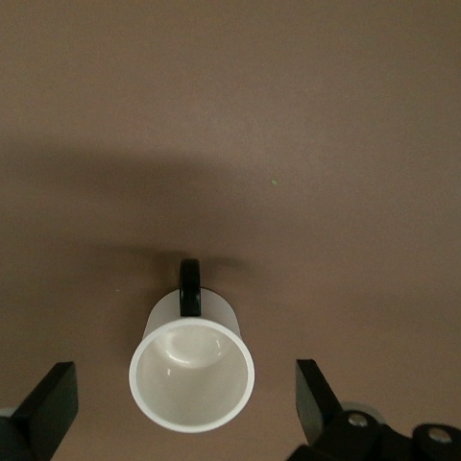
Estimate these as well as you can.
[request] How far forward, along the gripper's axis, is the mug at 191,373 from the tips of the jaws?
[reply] Around 18.5 centimetres forward.
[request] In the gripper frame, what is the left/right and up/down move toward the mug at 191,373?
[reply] Shift 0.6 centimetres left and 9.9 centimetres down.
